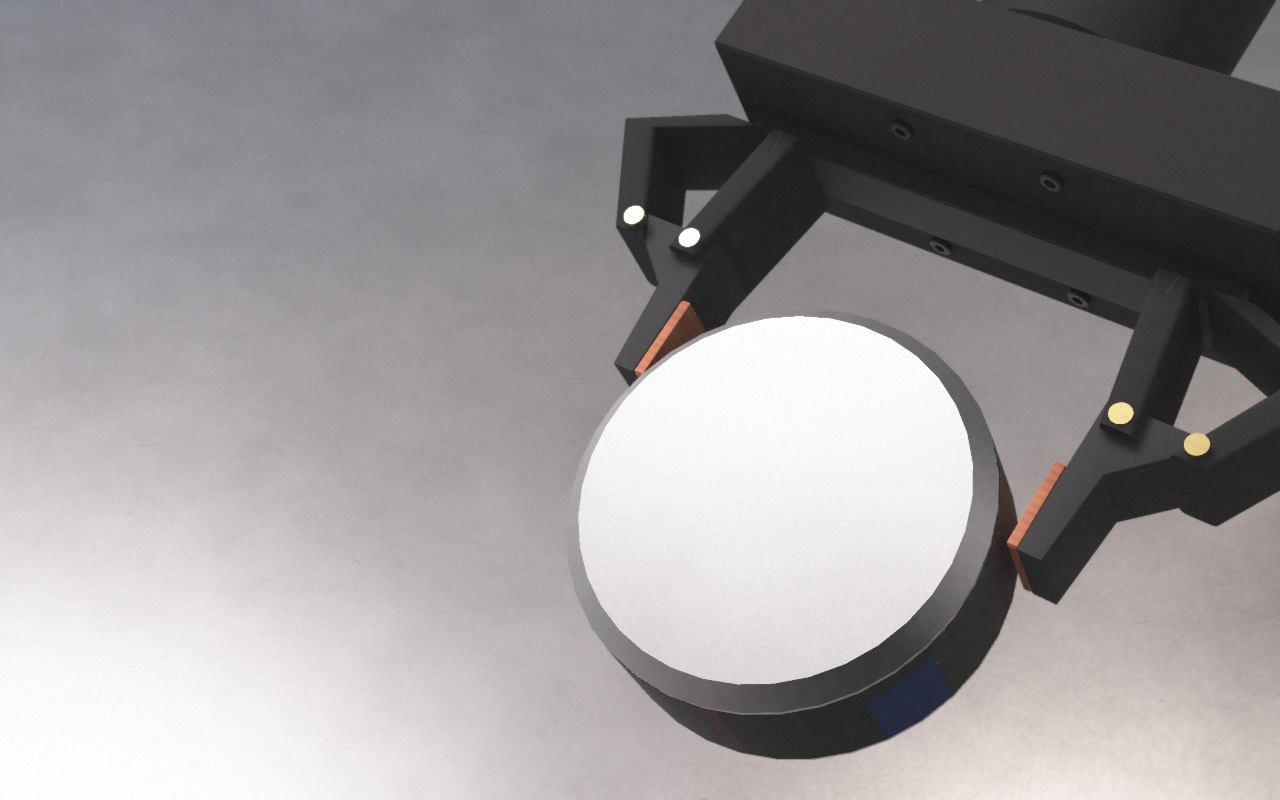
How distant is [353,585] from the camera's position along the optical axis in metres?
0.741

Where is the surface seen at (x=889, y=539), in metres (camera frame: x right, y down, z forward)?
(0.046, 0.025, 0.343)

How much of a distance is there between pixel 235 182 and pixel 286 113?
0.061 metres

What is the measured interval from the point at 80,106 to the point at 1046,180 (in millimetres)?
698

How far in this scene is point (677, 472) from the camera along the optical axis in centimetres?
36.5

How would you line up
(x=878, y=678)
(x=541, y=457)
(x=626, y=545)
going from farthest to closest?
(x=541, y=457) > (x=626, y=545) > (x=878, y=678)

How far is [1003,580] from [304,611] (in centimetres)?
42.8

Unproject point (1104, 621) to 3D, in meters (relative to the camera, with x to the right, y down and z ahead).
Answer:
(0.185, 0.088, 0.751)

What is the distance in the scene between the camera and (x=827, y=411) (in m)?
0.361

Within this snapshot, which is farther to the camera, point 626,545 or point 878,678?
point 626,545

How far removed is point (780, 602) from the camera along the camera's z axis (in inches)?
13.56

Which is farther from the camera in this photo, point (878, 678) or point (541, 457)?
point (541, 457)

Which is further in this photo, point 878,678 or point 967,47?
point 967,47

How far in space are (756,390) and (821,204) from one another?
0.067 metres

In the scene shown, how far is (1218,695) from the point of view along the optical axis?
0.728 metres

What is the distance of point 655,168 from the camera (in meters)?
0.413

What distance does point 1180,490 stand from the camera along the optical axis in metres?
0.351

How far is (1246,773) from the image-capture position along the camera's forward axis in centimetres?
70.2

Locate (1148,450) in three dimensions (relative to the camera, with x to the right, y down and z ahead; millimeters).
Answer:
(93, 9, 343)

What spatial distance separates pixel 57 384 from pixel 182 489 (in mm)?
86

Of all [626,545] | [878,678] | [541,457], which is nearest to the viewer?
[878,678]

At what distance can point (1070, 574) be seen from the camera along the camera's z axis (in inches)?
13.96
